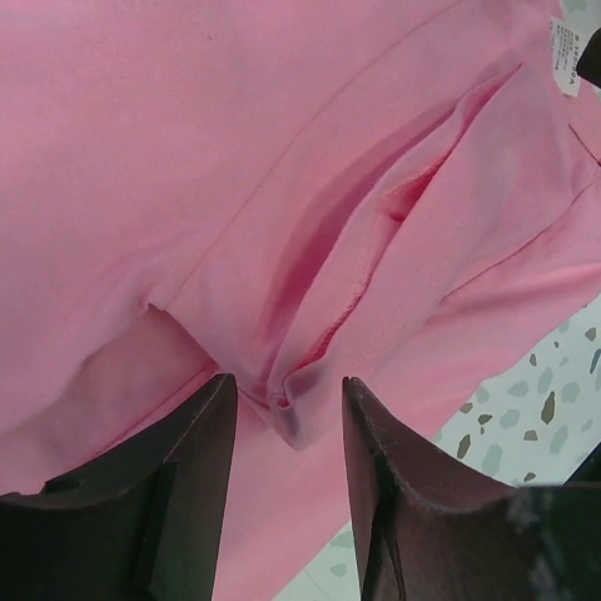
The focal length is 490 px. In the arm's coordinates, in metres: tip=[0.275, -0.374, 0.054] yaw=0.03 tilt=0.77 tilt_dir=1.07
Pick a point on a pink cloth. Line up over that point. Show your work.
Pink cloth: pixel (297, 194)
Going straight down, the gripper lands at: (262, 365)
Error right in the image: about 0.020 m
Error up in the image: about 0.057 m
Image right, in the arm's axes = (cos(yaw), sin(yaw)) = (cos(0.03), sin(0.03)) = (1.000, 0.030)
Image up, in the arm's axes = (-sin(yaw), cos(yaw)) = (-0.030, 1.000)
Move = error right * image right + error up * image up = 0.020 * (1.000, 0.030) + 0.057 * (-0.030, 1.000) = (0.018, 0.058) m
Target = tip + move = (0.275, -0.374) + (0.018, 0.058) = (0.293, -0.316) m
Distance to move = sqrt(0.018^2 + 0.058^2) = 0.061 m
Lined up to begin with (within 0.02 m)? 0.061 >= 0.02, so no
